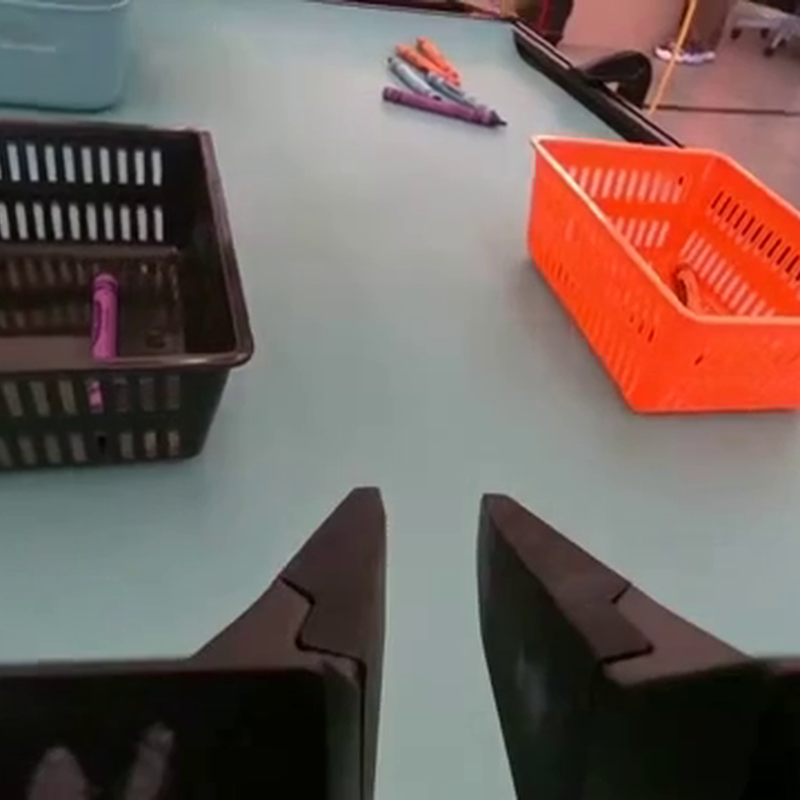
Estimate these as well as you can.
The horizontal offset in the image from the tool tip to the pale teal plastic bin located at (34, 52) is 0.191 meters left.
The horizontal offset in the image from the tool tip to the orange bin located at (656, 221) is 0.141 meters right.
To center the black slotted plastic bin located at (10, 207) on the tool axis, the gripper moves 0.157 meters left and 0.028 meters up.
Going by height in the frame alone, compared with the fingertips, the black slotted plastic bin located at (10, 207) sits higher.
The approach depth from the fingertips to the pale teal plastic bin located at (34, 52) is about 0.334 meters.
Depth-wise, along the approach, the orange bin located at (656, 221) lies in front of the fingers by 0.299 meters.
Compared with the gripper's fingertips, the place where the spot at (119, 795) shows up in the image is lower.
